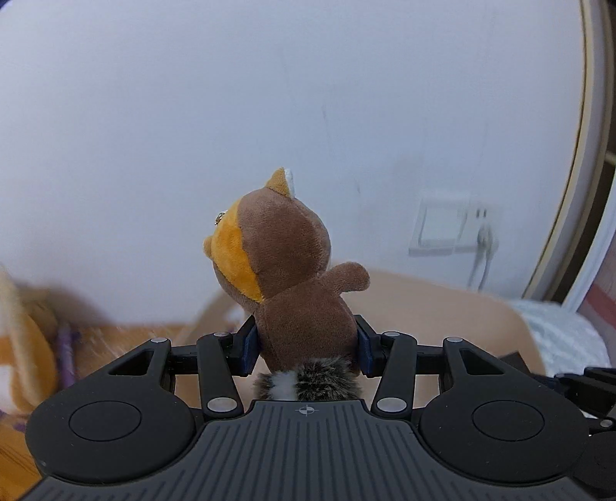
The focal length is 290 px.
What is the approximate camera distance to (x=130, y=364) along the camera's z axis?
7.5 cm

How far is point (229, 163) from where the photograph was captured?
0.273 meters

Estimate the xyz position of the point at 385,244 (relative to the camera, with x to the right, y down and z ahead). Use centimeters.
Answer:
(10.3, -1.1, 36.7)

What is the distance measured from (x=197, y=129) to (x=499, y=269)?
54.2 centimetres

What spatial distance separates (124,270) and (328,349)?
309 millimetres

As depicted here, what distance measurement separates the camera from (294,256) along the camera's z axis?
0.114 m

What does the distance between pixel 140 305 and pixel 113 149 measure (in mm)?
209

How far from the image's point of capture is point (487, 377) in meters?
0.063

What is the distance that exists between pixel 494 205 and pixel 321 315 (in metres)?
0.399

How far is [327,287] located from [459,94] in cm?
31.2

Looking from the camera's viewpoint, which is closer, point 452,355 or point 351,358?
point 452,355

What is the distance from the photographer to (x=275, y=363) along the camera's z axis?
115 millimetres

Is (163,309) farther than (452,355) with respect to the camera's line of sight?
Yes

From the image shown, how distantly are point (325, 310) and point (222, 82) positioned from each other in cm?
23.2

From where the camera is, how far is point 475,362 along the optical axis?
0.078m

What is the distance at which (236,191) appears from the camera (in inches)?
11.46

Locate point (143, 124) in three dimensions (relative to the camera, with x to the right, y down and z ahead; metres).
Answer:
(-0.160, -0.126, 0.229)

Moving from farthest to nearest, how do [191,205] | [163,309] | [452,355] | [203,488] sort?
[163,309] > [191,205] > [452,355] > [203,488]

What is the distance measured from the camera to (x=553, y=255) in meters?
0.466

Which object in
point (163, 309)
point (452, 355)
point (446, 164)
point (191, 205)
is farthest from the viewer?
point (163, 309)

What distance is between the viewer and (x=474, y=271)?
44.1 cm

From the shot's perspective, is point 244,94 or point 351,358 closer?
point 351,358

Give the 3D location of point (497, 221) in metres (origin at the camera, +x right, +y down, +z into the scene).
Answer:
(0.310, -0.051, 0.392)
